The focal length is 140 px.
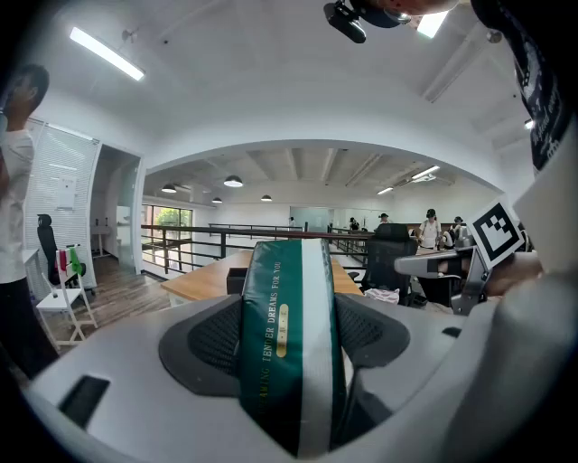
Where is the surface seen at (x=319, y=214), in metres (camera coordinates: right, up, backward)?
(1.557, 0.751, -6.517)

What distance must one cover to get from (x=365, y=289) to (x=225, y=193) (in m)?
7.402

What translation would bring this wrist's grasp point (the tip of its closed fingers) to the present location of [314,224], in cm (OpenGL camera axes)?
(133.1, 31.8, -645.8)

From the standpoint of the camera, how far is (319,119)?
4.660ft

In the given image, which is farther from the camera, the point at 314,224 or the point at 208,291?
the point at 314,224

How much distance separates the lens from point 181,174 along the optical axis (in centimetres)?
471.3

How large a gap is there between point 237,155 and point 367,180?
572.4cm

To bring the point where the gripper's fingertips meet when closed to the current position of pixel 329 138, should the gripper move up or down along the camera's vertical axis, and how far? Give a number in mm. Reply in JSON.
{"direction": "up", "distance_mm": 1154}

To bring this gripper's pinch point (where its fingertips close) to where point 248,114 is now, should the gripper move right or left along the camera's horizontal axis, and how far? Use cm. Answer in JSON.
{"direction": "left", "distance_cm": 55.3}

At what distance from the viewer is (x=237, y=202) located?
673.0 cm

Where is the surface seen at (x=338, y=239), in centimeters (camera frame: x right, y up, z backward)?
(59.4, -10.6, -153.0)

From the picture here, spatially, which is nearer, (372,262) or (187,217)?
(372,262)

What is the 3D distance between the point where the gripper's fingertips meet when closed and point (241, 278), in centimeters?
50.4

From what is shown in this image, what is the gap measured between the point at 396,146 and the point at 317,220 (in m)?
5.268

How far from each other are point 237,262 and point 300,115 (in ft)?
6.171

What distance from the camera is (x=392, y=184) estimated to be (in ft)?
16.223

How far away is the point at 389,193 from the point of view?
602.1 centimetres

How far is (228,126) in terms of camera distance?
1598mm

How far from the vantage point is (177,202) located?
186.13 inches

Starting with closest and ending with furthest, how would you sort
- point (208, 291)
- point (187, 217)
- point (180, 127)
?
point (208, 291) < point (180, 127) < point (187, 217)

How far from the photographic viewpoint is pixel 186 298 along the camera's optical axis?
0.473 m

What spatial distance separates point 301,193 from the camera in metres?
6.348

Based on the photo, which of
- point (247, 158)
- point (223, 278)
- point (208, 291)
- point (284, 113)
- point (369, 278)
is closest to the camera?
point (208, 291)

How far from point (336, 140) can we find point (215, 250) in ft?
20.117

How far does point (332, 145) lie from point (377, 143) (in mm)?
579

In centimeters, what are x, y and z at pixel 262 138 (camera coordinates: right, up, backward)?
(-31.8, 116.4, -153.0)

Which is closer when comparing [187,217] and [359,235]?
[359,235]
